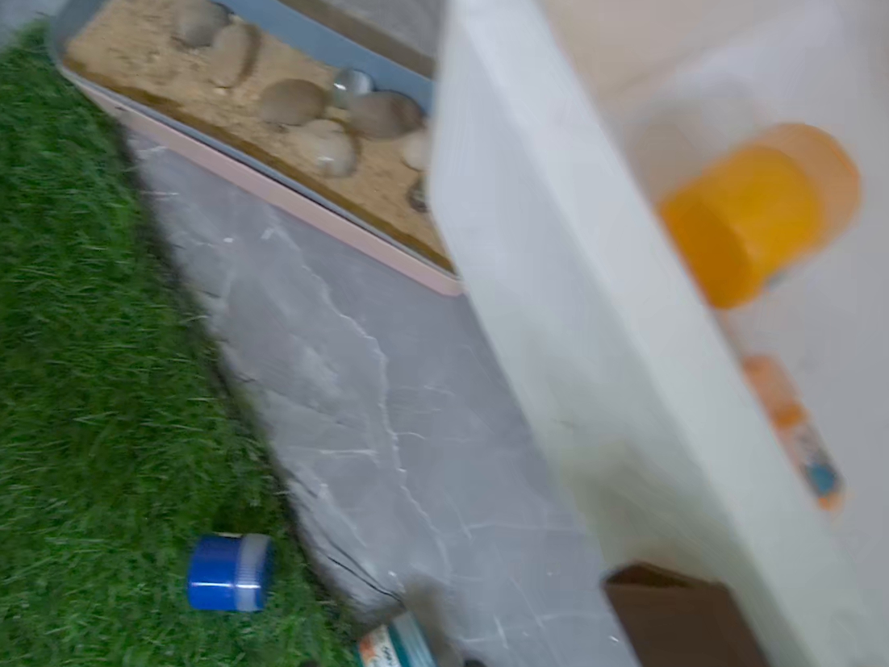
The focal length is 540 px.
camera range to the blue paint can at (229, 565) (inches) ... 10.3
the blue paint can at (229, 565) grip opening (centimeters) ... 3.9
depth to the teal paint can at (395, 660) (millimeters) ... 274
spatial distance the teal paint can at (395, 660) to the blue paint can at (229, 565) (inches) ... 3.7
